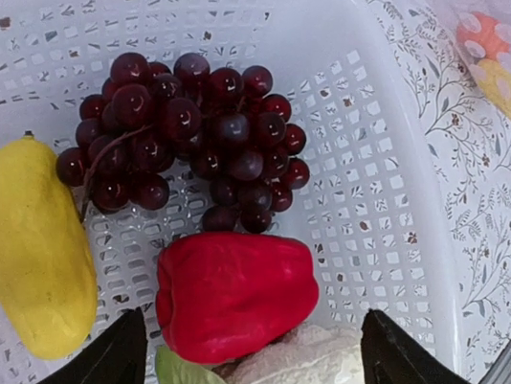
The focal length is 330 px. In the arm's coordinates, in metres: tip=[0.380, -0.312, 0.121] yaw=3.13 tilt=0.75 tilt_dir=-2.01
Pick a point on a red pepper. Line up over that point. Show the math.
Red pepper: pixel (233, 289)
Where the gripper would land: (217, 302)
Offset right in the picture ≈ 0.009 m
Offset up in the picture ≈ 0.005 m
Picture right, in the arm's axes = (cos(yaw), sin(yaw)) = (cos(3.13), sin(3.13)) = (-1.000, 0.012)
Picture up, in the arm's axes = (-sin(yaw), cos(yaw)) = (-0.012, -1.000)
Move = offset right · picture right + offset up · picture up = 0.009 · (-1.000, 0.012) + 0.005 · (-0.012, -1.000) = (-0.009, -0.005) m
Goal = tip + move = (0.380, -0.312) + (-0.009, -0.005) = (0.371, -0.317) m
Distance to move = √((-0.009)² + (-0.005)²) = 0.010 m
Lined up to begin with (within 0.02 m)? 0.010 < 0.02, so yes
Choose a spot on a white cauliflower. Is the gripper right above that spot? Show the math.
White cauliflower: pixel (315, 363)
Where the gripper would land: (217, 302)
Offset right in the picture ≈ 0.043 m
Offset up in the picture ≈ -0.032 m
Picture right, in the arm's axes = (cos(yaw), sin(yaw)) = (cos(3.13), sin(3.13)) = (-1.000, 0.012)
Picture up, in the arm's axes = (-sin(yaw), cos(yaw)) = (-0.012, -1.000)
Move = offset right · picture right + offset up · picture up = 0.043 · (-1.000, 0.012) + (-0.032) · (-0.012, -1.000) = (-0.043, 0.033) m
Goal = tip + move = (0.380, -0.312) + (-0.043, 0.033) = (0.337, -0.279) m
Distance to move = √((-0.043)² + 0.033²) = 0.054 m
Lined up (within 0.02 m)? 0.054 ≥ 0.02, so no
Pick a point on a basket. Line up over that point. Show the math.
Basket: pixel (38, 33)
Where the gripper would land: (217, 302)
Offset right in the picture ≈ -0.094 m
Offset up in the picture ≈ 0.117 m
Picture right, in the arm's axes = (cos(yaw), sin(yaw)) = (cos(3.13), sin(3.13)) = (-1.000, 0.012)
Picture up, in the arm's axes = (-sin(yaw), cos(yaw)) = (-0.012, -1.000)
Move = offset right · picture right + offset up · picture up = -0.094 · (-1.000, 0.012) + 0.117 · (-0.012, -1.000) = (0.093, -0.118) m
Goal = tip + move = (0.380, -0.312) + (0.093, -0.118) = (0.473, -0.430) m
Distance to move = √(0.093² + (-0.118)²) = 0.150 m
Lined up to begin with (within 0.02 m)? 0.150 ≥ 0.02, so no
